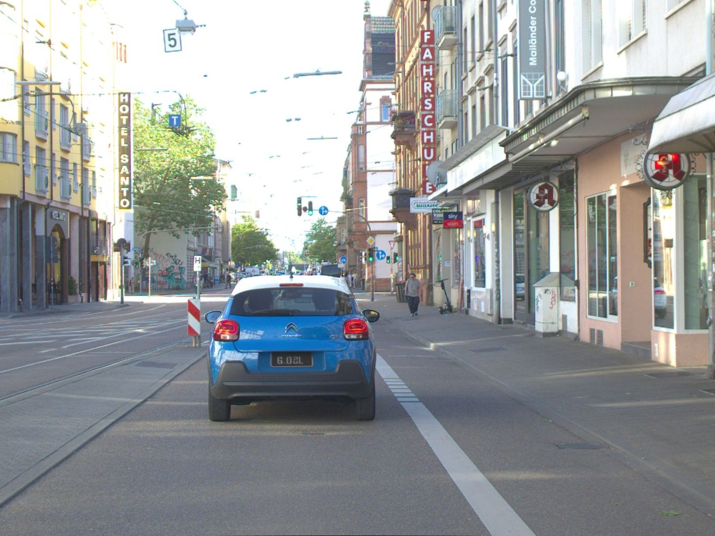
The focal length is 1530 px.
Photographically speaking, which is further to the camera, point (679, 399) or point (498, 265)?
point (498, 265)

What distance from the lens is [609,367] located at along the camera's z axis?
902 inches

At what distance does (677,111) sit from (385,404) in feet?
20.9

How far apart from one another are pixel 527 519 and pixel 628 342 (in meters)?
16.6

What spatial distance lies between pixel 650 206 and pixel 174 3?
8.66 meters

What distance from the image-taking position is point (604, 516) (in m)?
9.51

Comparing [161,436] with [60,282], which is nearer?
[161,436]

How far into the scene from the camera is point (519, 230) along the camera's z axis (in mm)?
41742

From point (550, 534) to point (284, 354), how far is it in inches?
237

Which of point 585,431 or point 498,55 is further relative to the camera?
point 498,55

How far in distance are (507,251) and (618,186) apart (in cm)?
1758

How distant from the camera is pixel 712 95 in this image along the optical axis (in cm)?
1710

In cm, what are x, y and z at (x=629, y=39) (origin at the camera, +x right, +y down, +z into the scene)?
(453, -377, 2550)

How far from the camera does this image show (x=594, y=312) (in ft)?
95.7

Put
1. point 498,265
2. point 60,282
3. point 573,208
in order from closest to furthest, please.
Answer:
point 573,208 < point 498,265 < point 60,282

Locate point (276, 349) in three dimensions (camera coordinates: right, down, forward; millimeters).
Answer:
(-771, 776, 14651)

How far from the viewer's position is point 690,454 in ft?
41.4

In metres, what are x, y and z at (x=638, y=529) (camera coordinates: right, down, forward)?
(1.66, 1.53, 9.07)

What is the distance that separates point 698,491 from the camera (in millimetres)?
10648

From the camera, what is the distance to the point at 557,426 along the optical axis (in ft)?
50.3

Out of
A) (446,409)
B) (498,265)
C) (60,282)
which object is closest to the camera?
(446,409)

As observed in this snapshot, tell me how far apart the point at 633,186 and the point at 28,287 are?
1808 inches

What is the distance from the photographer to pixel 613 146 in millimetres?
26641
